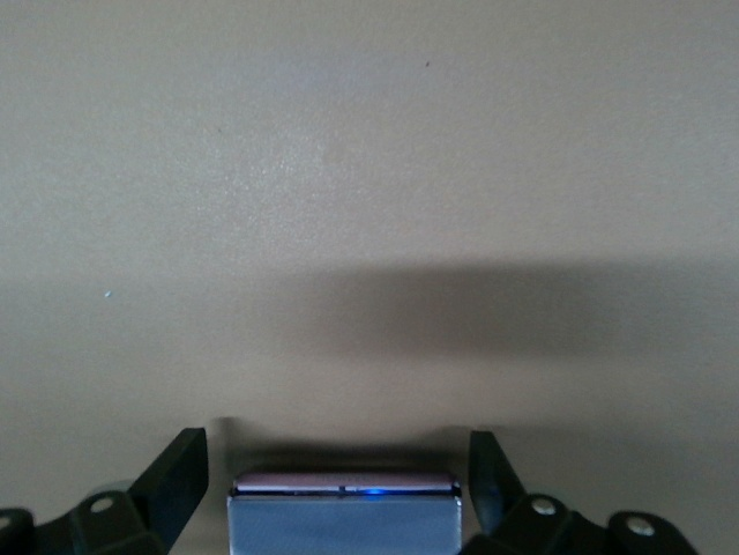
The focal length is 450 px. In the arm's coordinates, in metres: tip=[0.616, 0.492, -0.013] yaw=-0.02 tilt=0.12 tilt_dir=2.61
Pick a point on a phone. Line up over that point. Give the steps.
Phone: pixel (342, 509)
Where the gripper would land: (343, 442)
Error right in the picture: about 0.004 m
Error up in the picture: about -0.009 m
Picture right, in the arm's axes = (cos(yaw), sin(yaw)) = (cos(-0.02), sin(-0.02)) = (1.000, -0.020)
Picture up, in the arm's axes = (-sin(yaw), cos(yaw)) = (0.020, 1.000)
Move = error right * picture right + error up * picture up = 0.004 * (1.000, -0.020) + (-0.009) * (0.020, 1.000) = (0.004, -0.009) m
Target = tip + move = (0.616, 0.492) + (0.004, -0.009) = (0.620, 0.483) m
Distance to move = sqrt(0.004^2 + (-0.009)^2) = 0.010 m
Lined up before moving (within 0.02 m)? 0.010 < 0.02, so yes
